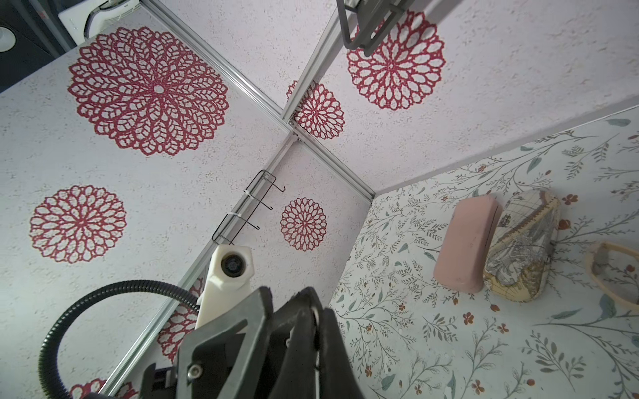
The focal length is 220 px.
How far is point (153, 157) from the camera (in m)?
0.616
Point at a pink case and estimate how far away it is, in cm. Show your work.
Position in the image: (458, 272)
Edge pixels: (455, 290), (479, 196)
Apparent size = sqrt((479 - 455)**2 + (290 - 196)**2) = 97 px
Real size ~ 16.5 cm
Depth = focal length * real size / apparent size = 220 * 16.5 / 97 = 37.4 cm
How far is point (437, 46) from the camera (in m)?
0.429
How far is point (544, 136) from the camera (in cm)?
40.6
